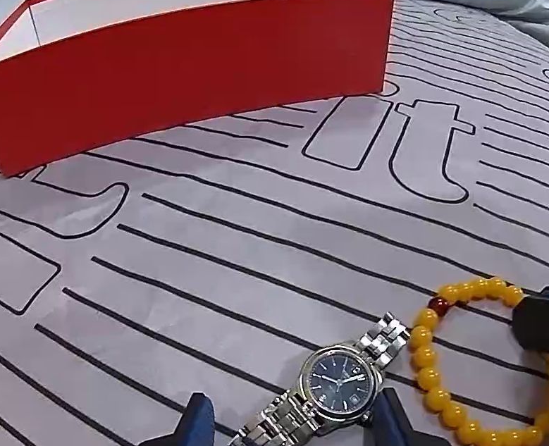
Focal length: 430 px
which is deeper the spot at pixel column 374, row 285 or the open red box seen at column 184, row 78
The open red box seen at column 184, row 78.
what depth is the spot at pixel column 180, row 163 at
20.4 cm.
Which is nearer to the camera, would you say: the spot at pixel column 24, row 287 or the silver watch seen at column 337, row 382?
The silver watch seen at column 337, row 382.
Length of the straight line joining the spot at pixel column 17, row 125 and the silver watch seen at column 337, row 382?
19.3 cm.
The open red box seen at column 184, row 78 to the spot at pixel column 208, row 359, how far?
14.2 cm.
